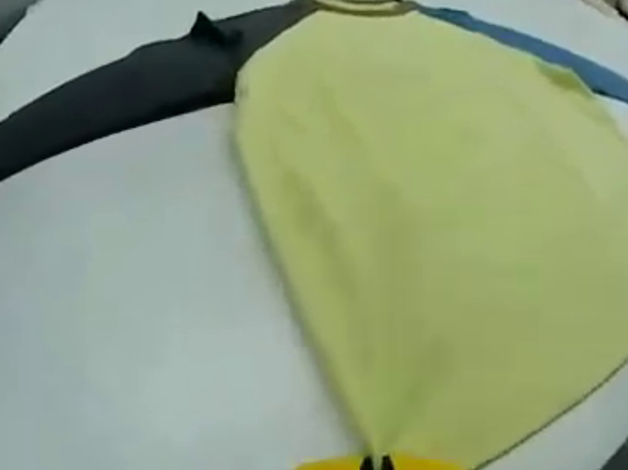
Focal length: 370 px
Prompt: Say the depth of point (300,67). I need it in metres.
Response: 0.26 metres

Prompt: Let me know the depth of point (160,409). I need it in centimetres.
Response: 12 centimetres

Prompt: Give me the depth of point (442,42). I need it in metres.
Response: 0.32 metres

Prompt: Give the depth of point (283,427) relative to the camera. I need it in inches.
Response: 5 inches

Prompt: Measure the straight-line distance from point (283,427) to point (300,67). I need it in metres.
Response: 0.24 metres

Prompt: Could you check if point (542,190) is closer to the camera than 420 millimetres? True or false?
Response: True

